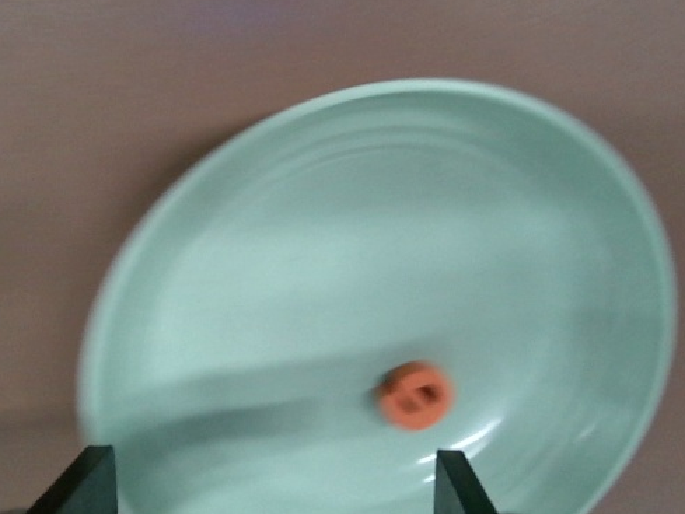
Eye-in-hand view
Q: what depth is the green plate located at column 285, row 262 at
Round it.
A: 17 centimetres
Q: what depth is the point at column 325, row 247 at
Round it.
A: 18 centimetres
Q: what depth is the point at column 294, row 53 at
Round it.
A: 16 centimetres
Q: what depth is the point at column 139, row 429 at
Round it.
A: 17 centimetres
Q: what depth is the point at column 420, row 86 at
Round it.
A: 15 centimetres
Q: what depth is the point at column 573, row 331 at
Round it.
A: 21 centimetres
